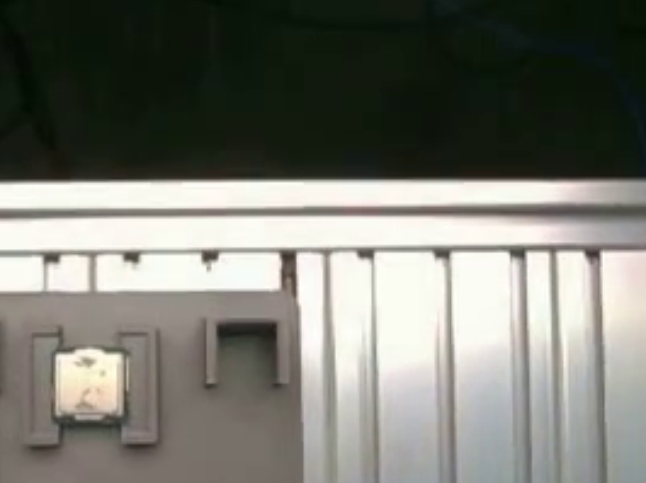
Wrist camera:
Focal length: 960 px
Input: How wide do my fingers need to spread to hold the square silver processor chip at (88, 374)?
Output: 3.4 centimetres
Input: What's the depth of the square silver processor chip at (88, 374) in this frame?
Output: 46.0 centimetres
